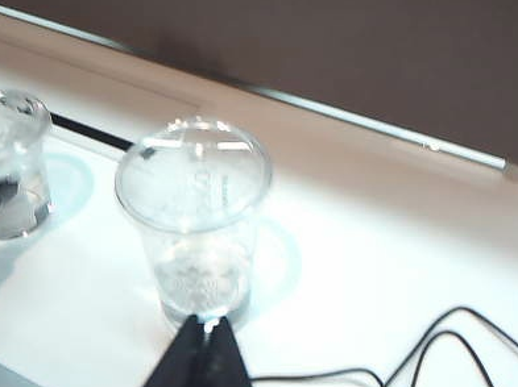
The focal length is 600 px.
How much more must the gripper move forward for its fingers to be level with the taller cup located at (x=193, y=217) in mm? -> About 194 millimetres.
